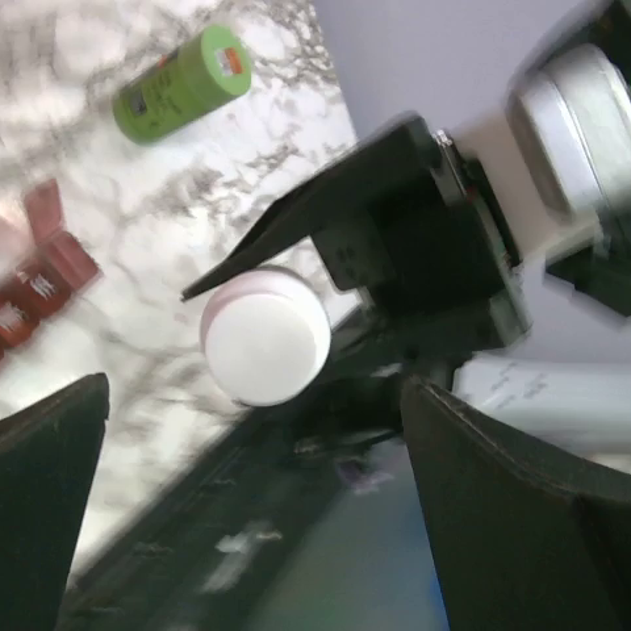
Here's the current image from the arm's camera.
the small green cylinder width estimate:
5.0 cm
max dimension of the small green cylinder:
11.4 cm
